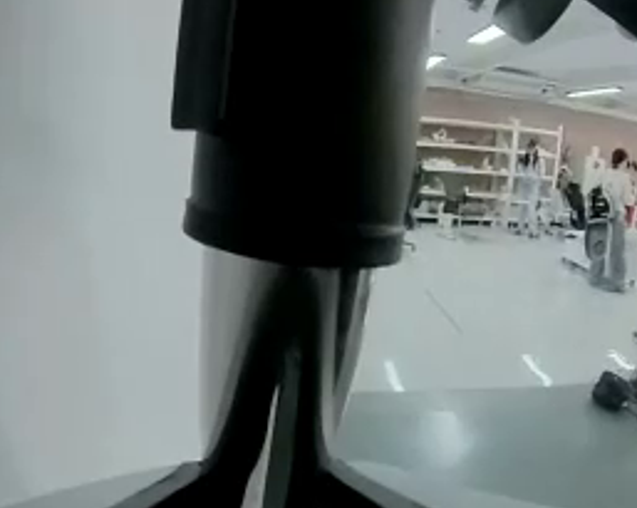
1. Need depth of the shiny silver wand at x=261, y=385 from the camera. Give it in m.
Roughly 0.074 m.
2. Find the distance between the point at x=18, y=197 and the camera. Give it in m.
Roughly 0.116 m.
3. Work out how far the point at x=464, y=219 is from the camera's viewpoint. Give it in m.
Roughly 5.746 m.
4. how far away is the point at x=50, y=197 from the camera in this shot
Give it in m.
Roughly 0.138 m.
